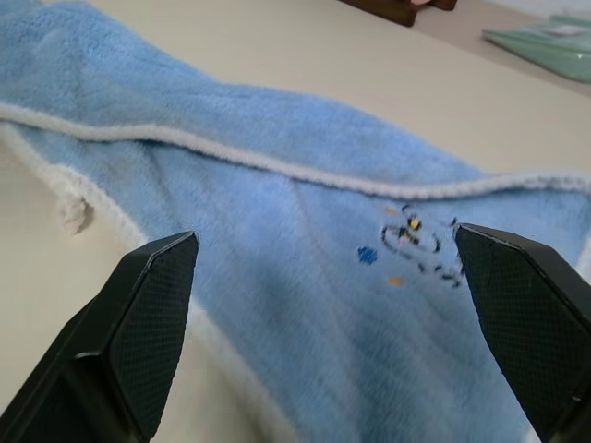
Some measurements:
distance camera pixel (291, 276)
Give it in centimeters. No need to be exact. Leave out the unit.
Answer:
16
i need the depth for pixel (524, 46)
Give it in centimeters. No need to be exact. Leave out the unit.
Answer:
38
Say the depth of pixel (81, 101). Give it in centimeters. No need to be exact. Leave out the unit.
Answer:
23
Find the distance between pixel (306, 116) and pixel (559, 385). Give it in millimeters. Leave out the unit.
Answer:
215
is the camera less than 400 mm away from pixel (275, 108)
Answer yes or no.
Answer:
Yes
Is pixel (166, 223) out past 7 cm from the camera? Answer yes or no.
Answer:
Yes
